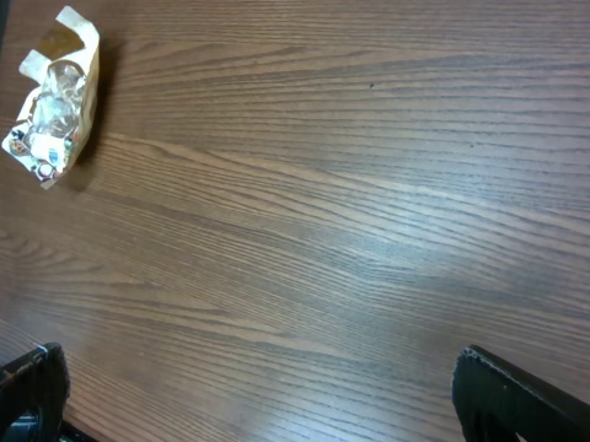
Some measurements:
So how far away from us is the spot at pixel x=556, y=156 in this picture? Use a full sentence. The spot at pixel x=556, y=156 is at a depth of 33.2 centimetres.
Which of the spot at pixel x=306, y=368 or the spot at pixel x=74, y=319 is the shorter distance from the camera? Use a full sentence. Between the spot at pixel x=306, y=368 and the spot at pixel x=74, y=319, the one closer to the camera is the spot at pixel x=306, y=368.
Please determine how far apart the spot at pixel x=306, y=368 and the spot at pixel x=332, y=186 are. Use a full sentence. The estimated distance from the spot at pixel x=332, y=186 to the spot at pixel x=306, y=368 is 17.7 centimetres.
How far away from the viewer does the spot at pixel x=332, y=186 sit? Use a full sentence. The spot at pixel x=332, y=186 has a depth from the camera of 38.8 centimetres.
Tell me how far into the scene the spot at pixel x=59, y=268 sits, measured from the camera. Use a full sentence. The distance from the camera to the spot at pixel x=59, y=268 is 49.8 centimetres.
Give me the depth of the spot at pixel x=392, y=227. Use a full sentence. The spot at pixel x=392, y=227 sits 36.8 centimetres from the camera.
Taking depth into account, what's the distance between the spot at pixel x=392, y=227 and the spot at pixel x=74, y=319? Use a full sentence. A string stretched from the spot at pixel x=392, y=227 to the spot at pixel x=74, y=319 would measure 40.5 centimetres.
